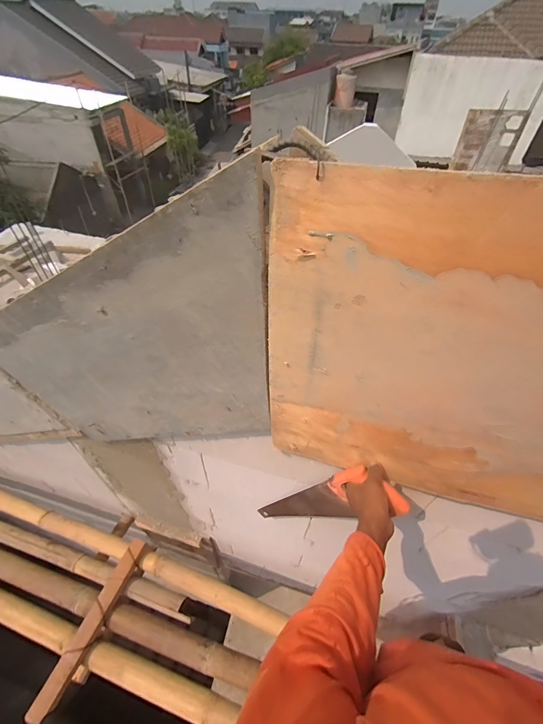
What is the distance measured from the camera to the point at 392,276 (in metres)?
0.344

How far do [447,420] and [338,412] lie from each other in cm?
15.4

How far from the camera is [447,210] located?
0.954ft

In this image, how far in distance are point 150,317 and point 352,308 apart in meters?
0.305

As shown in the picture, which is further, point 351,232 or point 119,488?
point 119,488

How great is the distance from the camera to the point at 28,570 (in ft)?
3.986

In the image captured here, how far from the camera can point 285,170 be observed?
31.2 centimetres

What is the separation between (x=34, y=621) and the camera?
1109 mm

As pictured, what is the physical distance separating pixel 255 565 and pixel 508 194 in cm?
166.5

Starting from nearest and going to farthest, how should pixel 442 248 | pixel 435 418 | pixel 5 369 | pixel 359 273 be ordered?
pixel 442 248 → pixel 359 273 → pixel 435 418 → pixel 5 369

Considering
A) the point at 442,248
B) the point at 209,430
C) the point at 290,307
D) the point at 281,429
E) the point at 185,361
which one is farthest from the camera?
the point at 209,430

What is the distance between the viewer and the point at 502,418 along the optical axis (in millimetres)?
425

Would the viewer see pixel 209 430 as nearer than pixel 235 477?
Yes

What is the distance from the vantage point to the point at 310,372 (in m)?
0.464

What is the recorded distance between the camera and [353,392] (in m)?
0.469

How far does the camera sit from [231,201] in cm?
33.2

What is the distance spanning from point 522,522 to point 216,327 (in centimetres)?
69.3

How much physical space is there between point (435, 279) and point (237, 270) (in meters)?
0.221

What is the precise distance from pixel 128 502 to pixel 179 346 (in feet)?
3.676

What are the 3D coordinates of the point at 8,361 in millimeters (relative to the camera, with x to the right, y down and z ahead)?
(-599, -2, 723)

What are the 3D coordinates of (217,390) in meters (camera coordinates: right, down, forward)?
(-0.097, 0.051, 0.568)

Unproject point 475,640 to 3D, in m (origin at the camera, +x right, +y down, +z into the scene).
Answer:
(0.682, 0.929, 1.060)

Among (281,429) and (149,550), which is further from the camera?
(149,550)
